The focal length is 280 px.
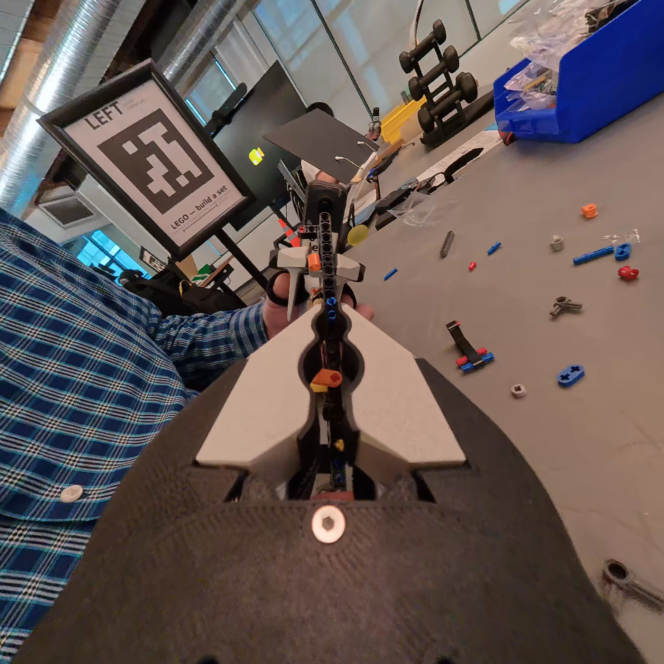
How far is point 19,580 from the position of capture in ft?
0.47

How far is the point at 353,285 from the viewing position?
48.1 centimetres

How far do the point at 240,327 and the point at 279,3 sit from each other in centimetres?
541.1

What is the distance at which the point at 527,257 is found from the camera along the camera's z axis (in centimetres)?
26.6

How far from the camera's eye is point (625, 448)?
13.1 centimetres

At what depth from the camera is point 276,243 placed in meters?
3.93

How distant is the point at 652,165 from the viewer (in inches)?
10.02

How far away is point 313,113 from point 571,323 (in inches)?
47.03

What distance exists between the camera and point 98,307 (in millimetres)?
273

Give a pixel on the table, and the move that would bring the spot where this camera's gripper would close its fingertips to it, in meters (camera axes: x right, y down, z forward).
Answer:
(539, 449), offset (0.112, 0.079, -0.001)

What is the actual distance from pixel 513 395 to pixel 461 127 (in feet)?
3.56

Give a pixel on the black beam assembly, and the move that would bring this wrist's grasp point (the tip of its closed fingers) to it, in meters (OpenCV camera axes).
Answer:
(326, 259), offset (-0.004, -0.024, -0.004)

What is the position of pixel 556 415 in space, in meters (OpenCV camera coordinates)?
(0.128, 0.047, 0.158)

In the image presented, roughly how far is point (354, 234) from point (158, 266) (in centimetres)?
179.6

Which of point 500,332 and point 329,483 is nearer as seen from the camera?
point 329,483

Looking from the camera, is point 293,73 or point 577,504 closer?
point 577,504

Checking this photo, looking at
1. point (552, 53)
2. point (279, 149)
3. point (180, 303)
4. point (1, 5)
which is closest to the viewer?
point (552, 53)

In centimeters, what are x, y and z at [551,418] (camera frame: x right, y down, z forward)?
(12.4, 4.9, 15.8)

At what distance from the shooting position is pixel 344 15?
3.62 m
